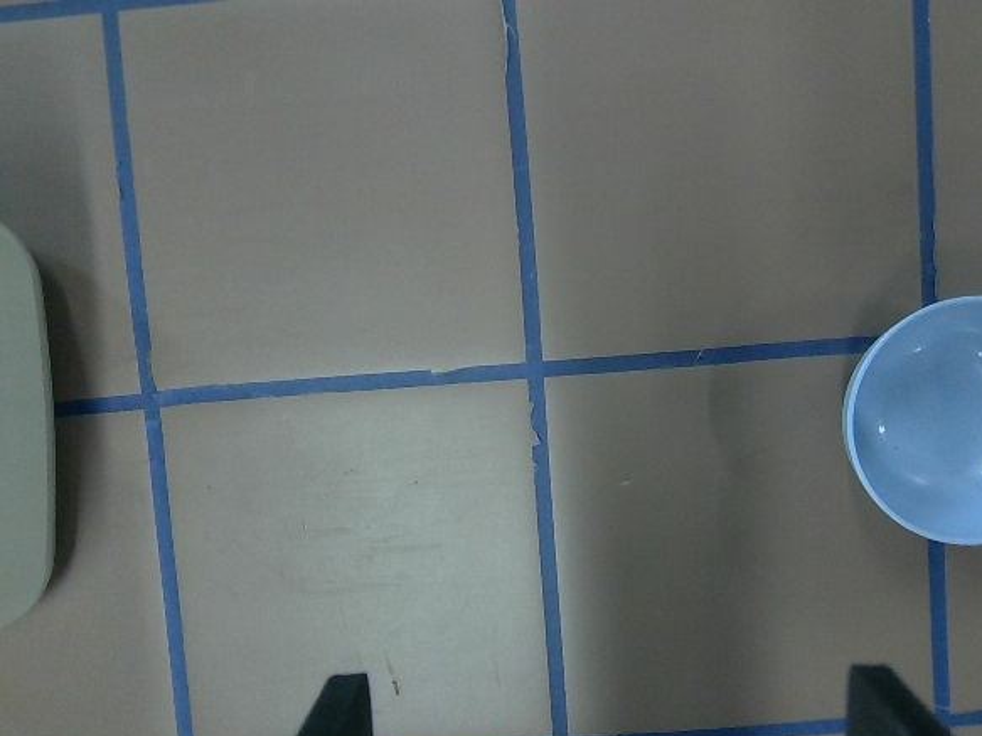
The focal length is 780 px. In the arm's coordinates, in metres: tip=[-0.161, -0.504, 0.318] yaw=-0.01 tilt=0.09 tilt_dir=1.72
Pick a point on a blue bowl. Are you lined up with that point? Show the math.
Blue bowl: at (960, 411)
Going straight down, the gripper lands at: (576, 487)
Offset right in the image ≈ 0.231 m
Offset up in the image ≈ 0.042 m
Image right, in the arm's axes = (cos(yaw), sin(yaw)) = (cos(-0.01), sin(-0.01)) = (1.000, -0.010)
Image up, in the arm's axes = (-sin(yaw), cos(yaw)) = (0.010, 1.000)
Move = offset right × image right + offset up × image up = 0.231 × (1.000, -0.010) + 0.042 × (0.010, 1.000) = (0.231, 0.040) m
Goal = tip + move = (-0.161, -0.504) + (0.231, 0.040) = (0.070, -0.464) m
Distance to move = √(0.231² + 0.040²) = 0.234 m
Lined up (within 0.02 m)? 0.234 ≥ 0.02, so no
